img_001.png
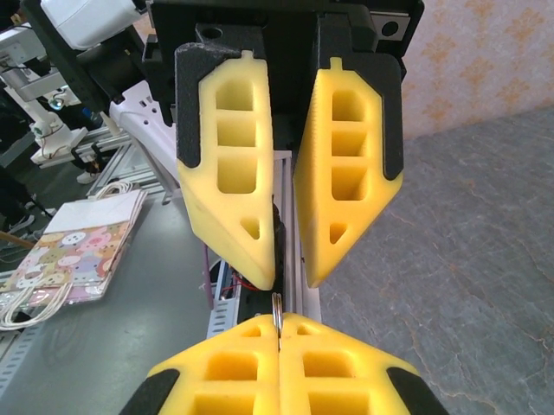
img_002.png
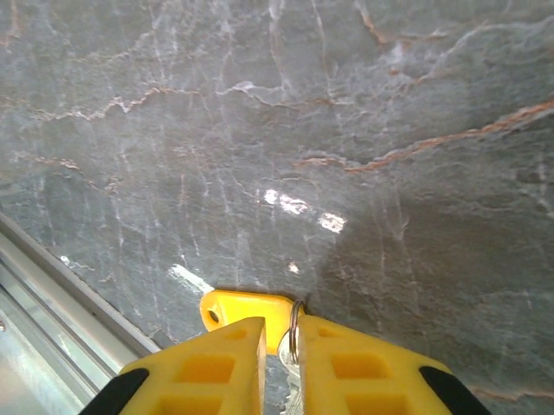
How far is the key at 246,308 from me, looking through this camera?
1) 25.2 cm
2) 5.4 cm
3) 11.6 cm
3
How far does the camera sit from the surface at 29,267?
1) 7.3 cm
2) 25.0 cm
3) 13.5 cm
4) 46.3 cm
2
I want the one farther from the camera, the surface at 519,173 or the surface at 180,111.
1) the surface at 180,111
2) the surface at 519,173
1
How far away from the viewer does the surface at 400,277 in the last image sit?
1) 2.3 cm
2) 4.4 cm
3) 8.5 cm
3
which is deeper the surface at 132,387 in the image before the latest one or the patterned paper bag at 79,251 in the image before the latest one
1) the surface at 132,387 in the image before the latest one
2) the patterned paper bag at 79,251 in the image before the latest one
2
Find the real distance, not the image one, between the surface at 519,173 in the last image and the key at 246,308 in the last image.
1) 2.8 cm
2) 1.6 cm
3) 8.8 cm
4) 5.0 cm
3
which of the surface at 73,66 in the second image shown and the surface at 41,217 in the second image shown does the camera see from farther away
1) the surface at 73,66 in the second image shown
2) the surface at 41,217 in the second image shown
2
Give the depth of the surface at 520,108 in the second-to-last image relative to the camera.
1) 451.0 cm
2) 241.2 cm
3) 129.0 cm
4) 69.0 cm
4
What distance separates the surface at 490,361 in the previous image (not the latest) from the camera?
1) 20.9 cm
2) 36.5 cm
2
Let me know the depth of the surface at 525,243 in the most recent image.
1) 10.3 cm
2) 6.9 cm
2
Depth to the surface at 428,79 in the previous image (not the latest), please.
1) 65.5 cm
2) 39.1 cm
1
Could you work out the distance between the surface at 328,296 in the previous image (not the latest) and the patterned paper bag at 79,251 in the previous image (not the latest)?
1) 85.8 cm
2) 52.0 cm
2
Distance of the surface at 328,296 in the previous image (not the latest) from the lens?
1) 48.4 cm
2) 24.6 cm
1
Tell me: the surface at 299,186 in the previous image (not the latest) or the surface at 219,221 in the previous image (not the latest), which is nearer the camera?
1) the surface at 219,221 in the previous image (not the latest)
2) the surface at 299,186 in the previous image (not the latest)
1
